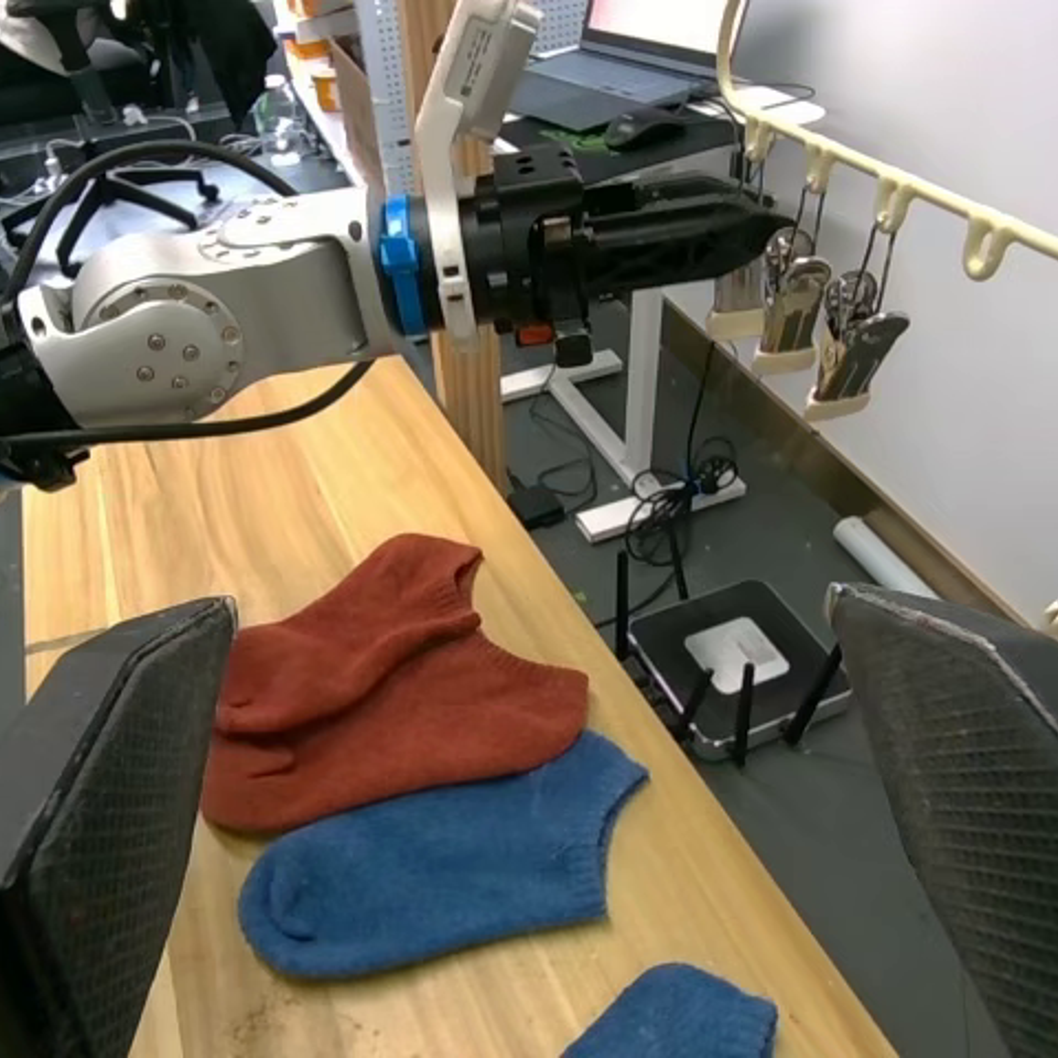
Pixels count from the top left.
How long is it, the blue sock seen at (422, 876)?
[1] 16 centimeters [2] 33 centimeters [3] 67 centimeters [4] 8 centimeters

[1]

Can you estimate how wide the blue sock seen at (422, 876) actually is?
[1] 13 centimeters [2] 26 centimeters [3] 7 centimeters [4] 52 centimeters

[3]

